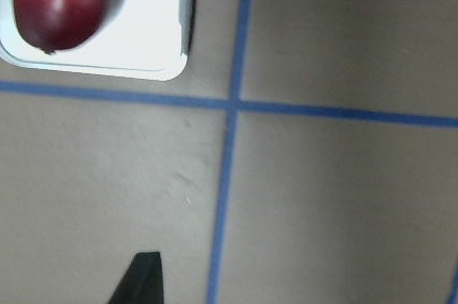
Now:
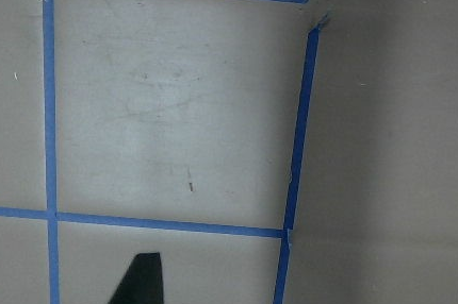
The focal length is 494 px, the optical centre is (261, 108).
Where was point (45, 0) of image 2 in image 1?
[227, 127]
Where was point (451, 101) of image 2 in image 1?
out of view
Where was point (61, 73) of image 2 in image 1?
[234, 195]
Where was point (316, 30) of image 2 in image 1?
out of view
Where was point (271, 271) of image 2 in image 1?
out of view
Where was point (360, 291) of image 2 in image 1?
out of view
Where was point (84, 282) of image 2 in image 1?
out of view
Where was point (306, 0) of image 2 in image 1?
out of view
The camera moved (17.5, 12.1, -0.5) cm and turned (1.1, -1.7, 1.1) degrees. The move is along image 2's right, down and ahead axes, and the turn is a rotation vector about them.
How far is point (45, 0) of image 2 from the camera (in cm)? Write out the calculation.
Match in image 1: (227, 127)
Lens distortion: small
With the camera's turn undone = (227, 127) rotated by (-1.1, 1.7, -1.1) degrees = (242, 137)
Parallax in x = 242 - 45 = 197 px
Pixels from centre = 242 - 261 = -19 px
Depth = (focal length * move right - pixels from centre * move ahead) / parallax = (494 * 17.5 - (-19) * (-0.5)) / 197 = (8645 - 9.5) / 197 = 8635.5 / 197 = 43.8 cm
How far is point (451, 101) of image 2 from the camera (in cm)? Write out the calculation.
Match in image 1: out of view, so can't triangulate
Depth: about 47.0 cm
